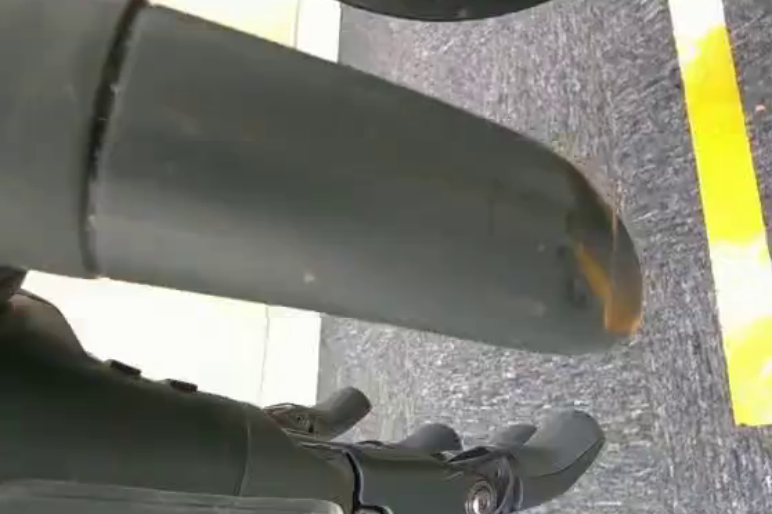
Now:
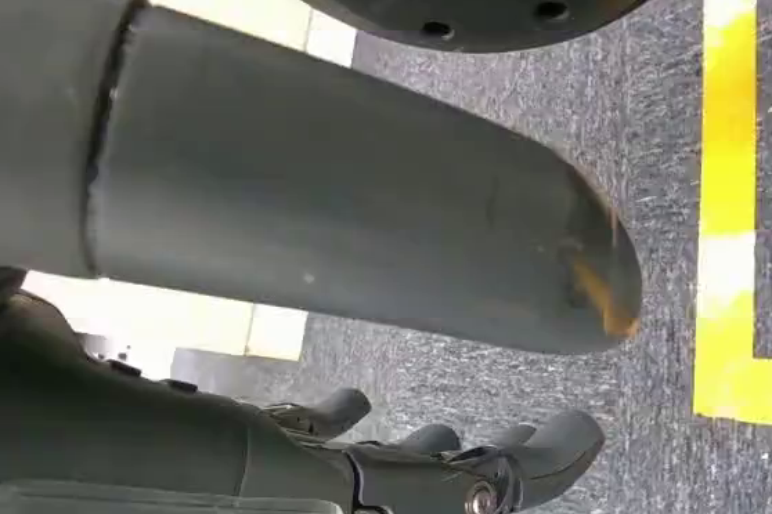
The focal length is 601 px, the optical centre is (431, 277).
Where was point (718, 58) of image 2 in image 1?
[696, 69]
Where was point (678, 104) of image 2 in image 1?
[664, 119]
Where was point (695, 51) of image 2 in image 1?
[671, 66]
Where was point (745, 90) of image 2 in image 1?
[728, 94]
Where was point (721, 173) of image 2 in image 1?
[719, 177]
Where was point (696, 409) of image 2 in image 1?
[738, 420]
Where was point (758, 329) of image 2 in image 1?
out of view
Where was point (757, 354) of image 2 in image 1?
out of view
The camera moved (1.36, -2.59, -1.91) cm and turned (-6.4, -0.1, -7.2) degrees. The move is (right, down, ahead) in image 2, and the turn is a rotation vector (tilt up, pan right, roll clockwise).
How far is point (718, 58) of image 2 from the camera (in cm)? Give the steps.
Same point in image 1: (696, 69)
Lens distortion: small
Corrected for the turn = (696, 69) rotated by (6.4, 0.1, 7.2) degrees = (738, 28)
Parallax in y = 28 - 58 = -30 px
Pixels from centre = 28 - 277 = -249 px
Depth = (focal length × move down - pixels from centre × move ahead) / parallax = (601 × (-2.59) - (-249) × (-1.91)) / (-30) = (-1556.59 - 475.59) / (-30) = -2032.18 / (-30) = 67.7 cm
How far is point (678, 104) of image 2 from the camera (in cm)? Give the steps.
Same point in image 1: (664, 119)
Lens distortion: small
Corrected for the turn = (664, 119) rotated by (6.4, 0.1, 7.2) degrees = (696, 77)
Parallax in y = 77 - 104 = -27 px
Pixels from centre = 77 - 277 = -200 px
Depth = (focal length × move down - pixels from centre × move ahead) / parallax = (601 × (-2.59) - (-200) × (-1.91)) / (-27) = (-1556.59 - 382) / (-27) = -1938.59 / (-27) = 71.8 cm
